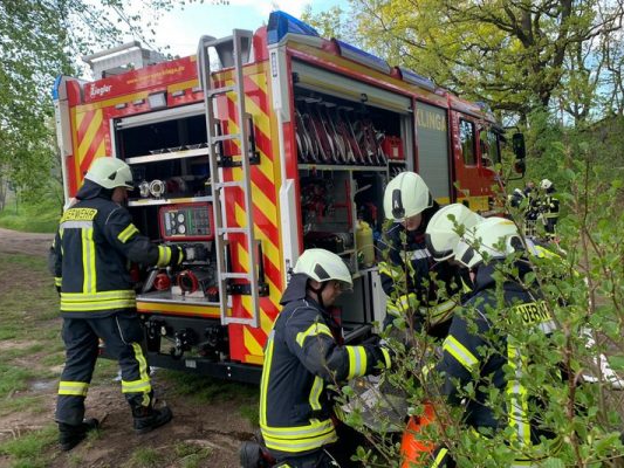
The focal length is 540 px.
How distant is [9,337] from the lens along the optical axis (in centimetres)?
647

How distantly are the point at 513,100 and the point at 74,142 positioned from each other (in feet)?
44.2

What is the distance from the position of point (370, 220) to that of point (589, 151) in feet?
12.0

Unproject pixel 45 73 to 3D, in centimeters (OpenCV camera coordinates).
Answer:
(-497, -300, 1003)

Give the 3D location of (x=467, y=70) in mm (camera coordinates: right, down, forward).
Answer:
(4429, -4647, 15349)

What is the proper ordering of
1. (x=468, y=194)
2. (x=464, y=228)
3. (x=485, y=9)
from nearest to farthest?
1. (x=464, y=228)
2. (x=468, y=194)
3. (x=485, y=9)

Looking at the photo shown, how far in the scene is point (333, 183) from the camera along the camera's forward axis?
4258mm

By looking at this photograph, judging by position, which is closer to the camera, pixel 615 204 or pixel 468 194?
pixel 615 204

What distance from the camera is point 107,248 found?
3.61 m

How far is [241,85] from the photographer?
3.14 meters

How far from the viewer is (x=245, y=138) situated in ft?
10.4

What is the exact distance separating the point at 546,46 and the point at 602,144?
4113 mm

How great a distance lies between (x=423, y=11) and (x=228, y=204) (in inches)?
528

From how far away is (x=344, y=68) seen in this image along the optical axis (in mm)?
3668

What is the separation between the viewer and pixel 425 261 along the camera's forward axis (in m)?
3.22

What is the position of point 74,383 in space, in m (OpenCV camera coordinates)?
(-1.57, 0.99, 3.56)

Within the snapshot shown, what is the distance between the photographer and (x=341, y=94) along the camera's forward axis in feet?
12.3

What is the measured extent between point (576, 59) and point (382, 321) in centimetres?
1259

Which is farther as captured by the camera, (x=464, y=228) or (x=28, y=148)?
(x=28, y=148)

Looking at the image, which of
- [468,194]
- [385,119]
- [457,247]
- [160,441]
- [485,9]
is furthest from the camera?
[485,9]

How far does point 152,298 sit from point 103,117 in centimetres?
142

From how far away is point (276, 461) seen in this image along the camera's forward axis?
2.53m
